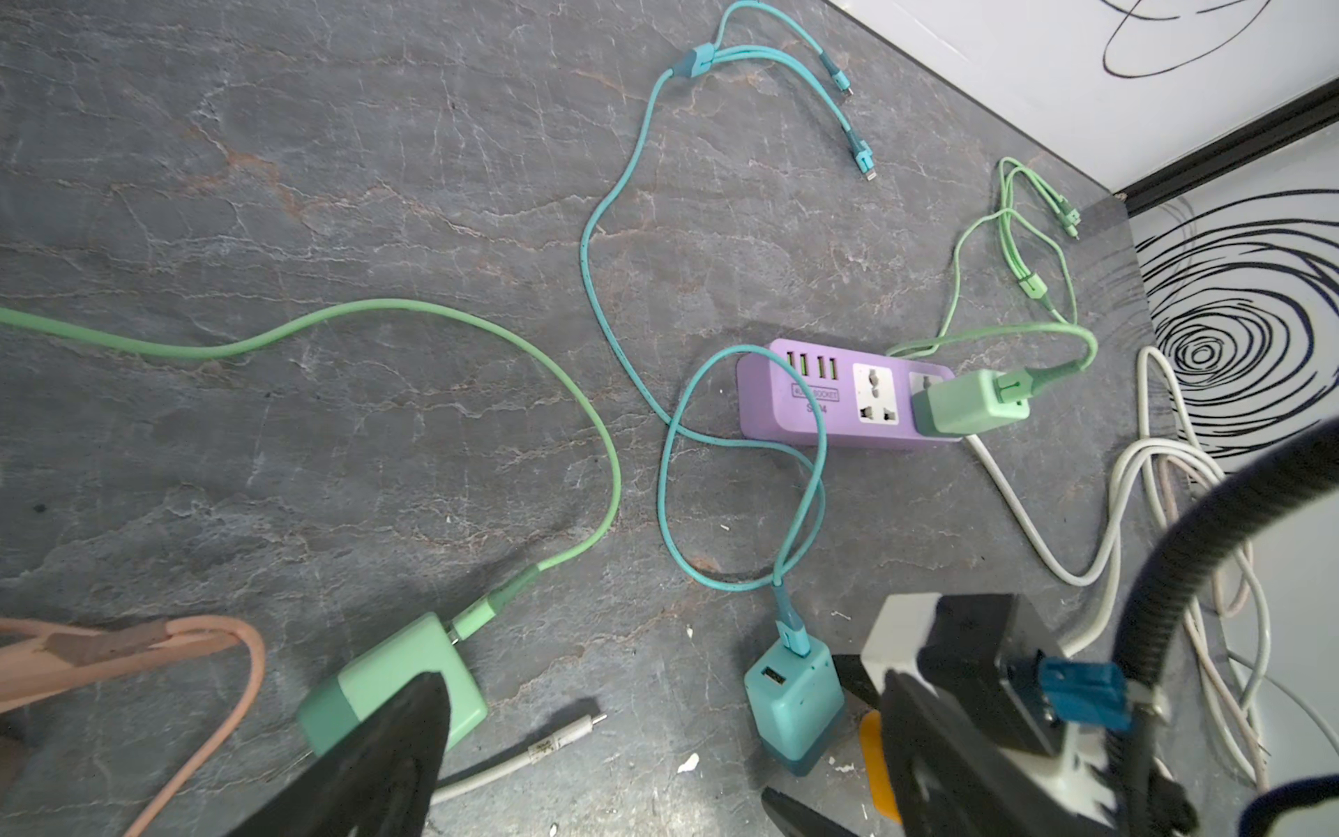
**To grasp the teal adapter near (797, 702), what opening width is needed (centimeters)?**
4.5 cm

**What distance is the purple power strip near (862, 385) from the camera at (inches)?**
11.0 in

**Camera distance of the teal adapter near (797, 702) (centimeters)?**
21.1 cm

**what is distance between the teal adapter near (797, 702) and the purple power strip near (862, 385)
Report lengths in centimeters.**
16.5 cm

